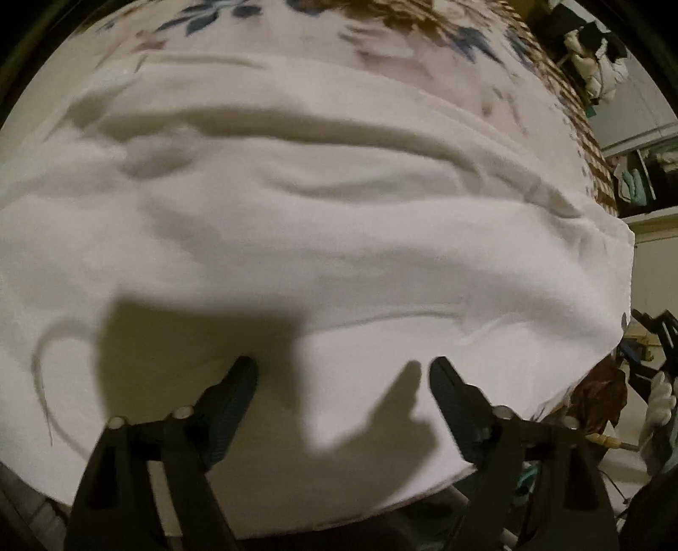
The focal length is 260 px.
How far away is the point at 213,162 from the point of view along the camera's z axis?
0.282 ft

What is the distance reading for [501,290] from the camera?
0.131 m

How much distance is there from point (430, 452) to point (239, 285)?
13.5 cm

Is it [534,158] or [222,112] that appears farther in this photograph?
[534,158]

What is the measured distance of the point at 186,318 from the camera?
3.59 inches

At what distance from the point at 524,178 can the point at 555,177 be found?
0.149 feet

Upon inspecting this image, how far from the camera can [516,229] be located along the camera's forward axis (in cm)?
13.0

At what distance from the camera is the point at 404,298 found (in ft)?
0.380

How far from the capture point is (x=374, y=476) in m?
0.115

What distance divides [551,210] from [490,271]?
0.086 m

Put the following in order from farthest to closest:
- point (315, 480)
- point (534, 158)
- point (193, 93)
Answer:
point (534, 158), point (315, 480), point (193, 93)

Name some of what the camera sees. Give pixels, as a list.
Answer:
- flowered blanket [445,47]

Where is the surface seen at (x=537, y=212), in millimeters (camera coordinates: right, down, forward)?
(130, -52, 134)

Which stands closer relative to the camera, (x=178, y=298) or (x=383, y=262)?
(x=178, y=298)

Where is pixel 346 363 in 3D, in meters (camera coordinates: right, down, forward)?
(0.001, 0.032, 0.110)

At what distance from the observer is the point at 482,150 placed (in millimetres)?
117

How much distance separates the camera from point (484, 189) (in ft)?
0.396

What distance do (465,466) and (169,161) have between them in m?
0.240
